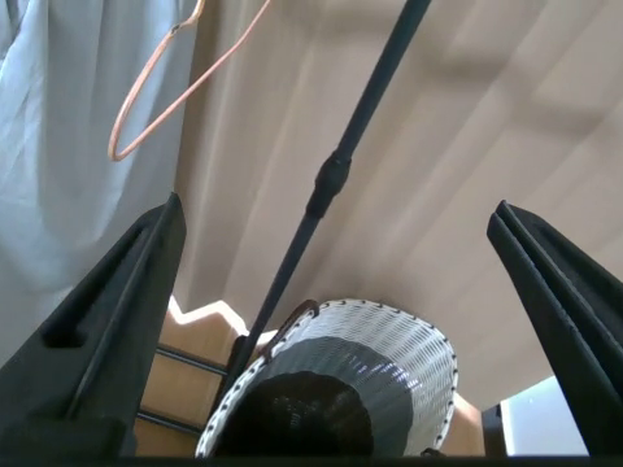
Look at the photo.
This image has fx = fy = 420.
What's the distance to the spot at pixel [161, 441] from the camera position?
About 37.1in.
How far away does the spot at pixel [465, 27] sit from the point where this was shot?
About 24.0in.
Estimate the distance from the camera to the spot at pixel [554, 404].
About 40.1in.
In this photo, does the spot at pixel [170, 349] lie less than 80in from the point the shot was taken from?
Yes.
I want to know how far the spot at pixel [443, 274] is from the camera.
About 36.0in.
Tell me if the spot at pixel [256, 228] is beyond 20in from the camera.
Yes.
